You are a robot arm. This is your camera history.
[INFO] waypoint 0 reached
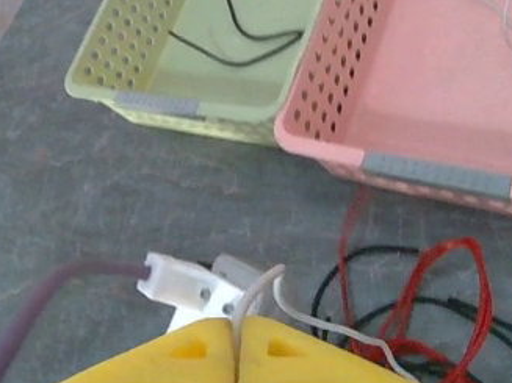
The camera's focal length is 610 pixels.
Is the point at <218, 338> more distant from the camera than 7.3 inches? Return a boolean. False
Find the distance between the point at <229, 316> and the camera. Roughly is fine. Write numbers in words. Eleven inches
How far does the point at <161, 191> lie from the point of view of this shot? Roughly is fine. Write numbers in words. Twenty inches
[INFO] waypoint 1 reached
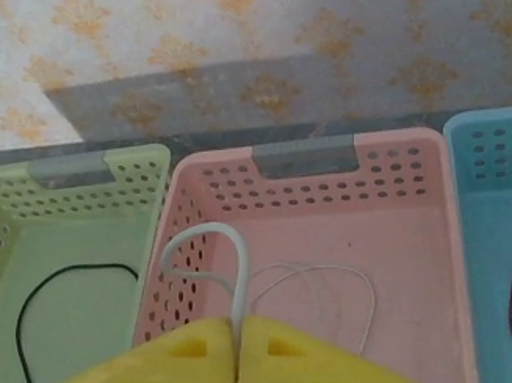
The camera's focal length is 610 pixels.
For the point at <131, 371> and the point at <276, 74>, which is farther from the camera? The point at <276, 74>
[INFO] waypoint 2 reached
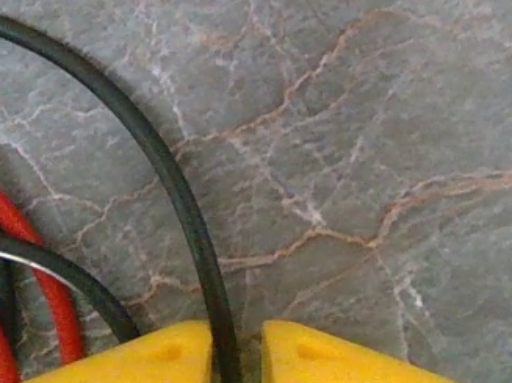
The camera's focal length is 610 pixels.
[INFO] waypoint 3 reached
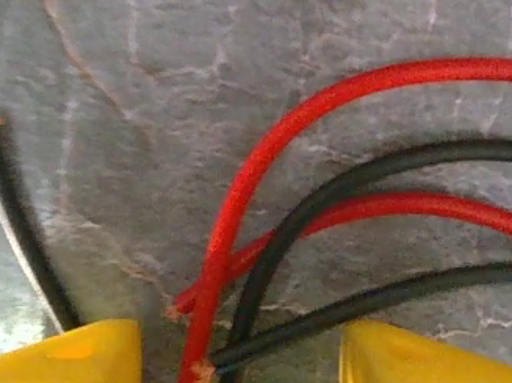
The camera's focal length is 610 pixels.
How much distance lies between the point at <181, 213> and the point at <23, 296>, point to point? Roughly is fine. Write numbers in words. One inch
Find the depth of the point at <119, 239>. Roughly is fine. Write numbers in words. Four inches
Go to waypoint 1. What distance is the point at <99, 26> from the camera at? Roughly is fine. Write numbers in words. Twenty-one inches
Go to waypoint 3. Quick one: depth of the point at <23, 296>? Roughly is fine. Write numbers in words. Four inches
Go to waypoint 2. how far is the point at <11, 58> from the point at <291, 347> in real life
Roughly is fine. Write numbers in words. Two inches
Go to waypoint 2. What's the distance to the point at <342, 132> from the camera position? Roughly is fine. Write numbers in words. Three inches
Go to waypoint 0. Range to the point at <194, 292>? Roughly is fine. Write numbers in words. Twelve inches
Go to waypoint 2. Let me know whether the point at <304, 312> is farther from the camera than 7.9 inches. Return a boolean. False
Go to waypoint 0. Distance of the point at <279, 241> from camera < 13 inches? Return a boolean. False
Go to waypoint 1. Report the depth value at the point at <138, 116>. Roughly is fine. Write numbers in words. Twenty-five inches
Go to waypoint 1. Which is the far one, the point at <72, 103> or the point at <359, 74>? The point at <72, 103>
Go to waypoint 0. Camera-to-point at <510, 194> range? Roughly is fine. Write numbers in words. Twelve inches
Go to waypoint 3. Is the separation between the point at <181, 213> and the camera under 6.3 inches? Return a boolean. True
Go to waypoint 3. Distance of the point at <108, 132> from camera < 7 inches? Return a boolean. True
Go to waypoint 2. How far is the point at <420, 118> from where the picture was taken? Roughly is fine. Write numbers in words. Three inches
